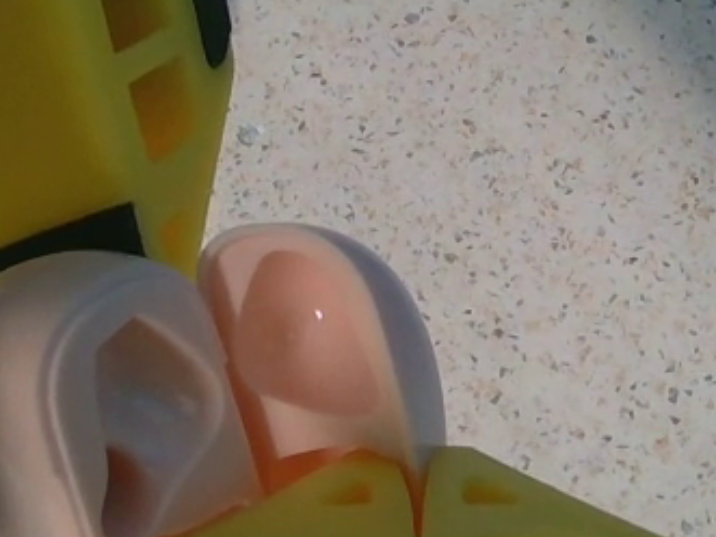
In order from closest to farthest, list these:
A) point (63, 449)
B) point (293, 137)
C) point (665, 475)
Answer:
point (63, 449)
point (665, 475)
point (293, 137)

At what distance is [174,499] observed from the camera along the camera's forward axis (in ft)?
0.29

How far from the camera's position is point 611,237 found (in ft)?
0.91

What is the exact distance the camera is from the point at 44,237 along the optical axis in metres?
0.09

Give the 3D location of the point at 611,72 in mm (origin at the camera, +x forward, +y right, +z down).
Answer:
(282, 87, -67)

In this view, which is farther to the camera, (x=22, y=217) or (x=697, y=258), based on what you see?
(x=697, y=258)

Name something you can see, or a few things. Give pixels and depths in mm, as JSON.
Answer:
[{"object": "lid", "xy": [319, 345], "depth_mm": 86}]

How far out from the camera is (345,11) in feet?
0.97

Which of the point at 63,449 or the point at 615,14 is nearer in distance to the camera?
the point at 63,449

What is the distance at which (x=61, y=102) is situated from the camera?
0.273 ft

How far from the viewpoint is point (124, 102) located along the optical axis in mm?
87

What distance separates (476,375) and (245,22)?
0.15 m

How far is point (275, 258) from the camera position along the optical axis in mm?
85

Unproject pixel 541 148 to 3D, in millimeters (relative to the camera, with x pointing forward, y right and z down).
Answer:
(283, 63, -41)

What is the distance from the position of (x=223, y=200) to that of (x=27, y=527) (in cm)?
22.0

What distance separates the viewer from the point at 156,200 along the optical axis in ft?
0.31

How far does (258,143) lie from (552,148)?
102 mm
